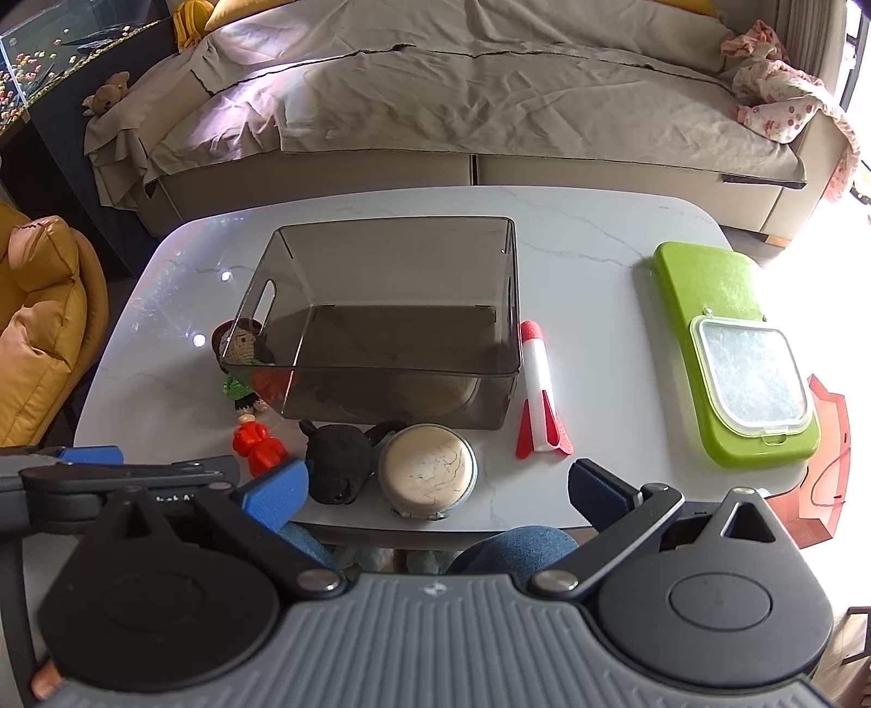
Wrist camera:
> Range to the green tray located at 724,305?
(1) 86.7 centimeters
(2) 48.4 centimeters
2
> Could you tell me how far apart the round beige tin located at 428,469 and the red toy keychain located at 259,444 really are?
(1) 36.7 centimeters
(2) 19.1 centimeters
2
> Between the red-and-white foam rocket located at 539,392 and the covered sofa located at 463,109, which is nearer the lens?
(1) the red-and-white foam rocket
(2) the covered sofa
1
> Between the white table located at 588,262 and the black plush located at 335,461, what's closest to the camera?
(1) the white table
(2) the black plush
2
